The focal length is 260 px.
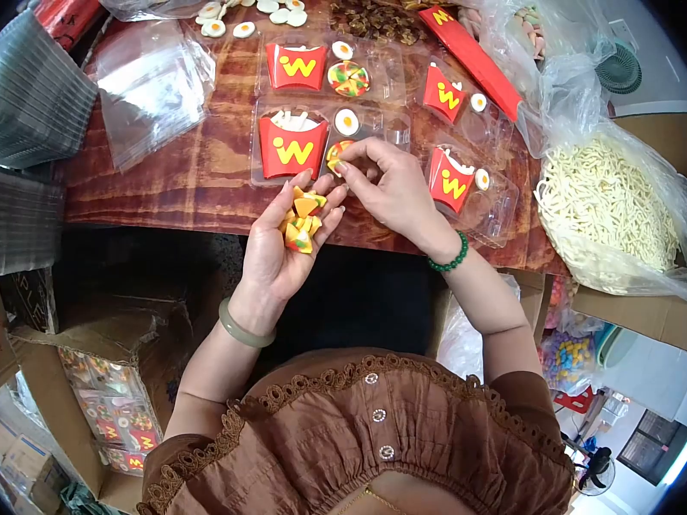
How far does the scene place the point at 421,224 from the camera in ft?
0.848

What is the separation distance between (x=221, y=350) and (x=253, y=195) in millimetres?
188

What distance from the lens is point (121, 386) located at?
372mm

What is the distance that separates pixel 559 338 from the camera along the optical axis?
108.0 cm

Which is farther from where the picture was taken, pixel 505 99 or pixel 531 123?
pixel 531 123

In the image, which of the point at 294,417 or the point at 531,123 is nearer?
the point at 294,417

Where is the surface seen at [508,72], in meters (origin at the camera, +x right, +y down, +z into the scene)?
(0.327, -0.361, 0.341)

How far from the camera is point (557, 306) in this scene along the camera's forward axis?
3.353 feet

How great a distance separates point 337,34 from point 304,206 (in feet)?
0.904

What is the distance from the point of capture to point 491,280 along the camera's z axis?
0.282 metres

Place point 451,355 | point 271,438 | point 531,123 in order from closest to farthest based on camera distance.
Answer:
point 271,438 < point 531,123 < point 451,355

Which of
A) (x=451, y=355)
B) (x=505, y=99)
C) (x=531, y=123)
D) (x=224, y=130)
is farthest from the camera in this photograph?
(x=451, y=355)

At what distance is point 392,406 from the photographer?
0.601 feet

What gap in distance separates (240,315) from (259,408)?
0.103 meters

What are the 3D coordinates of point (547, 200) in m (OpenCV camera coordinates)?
(0.431, -0.121, 0.421)

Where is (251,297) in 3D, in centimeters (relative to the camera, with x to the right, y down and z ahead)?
(-9.1, 3.9, 24.6)

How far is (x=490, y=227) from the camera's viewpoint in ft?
1.249

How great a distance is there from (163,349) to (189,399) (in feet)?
0.435

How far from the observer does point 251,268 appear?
24.0 centimetres

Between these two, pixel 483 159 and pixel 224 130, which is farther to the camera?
pixel 483 159

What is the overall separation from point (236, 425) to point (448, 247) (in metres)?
0.259

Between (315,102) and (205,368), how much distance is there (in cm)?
35.8

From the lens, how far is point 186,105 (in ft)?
0.838
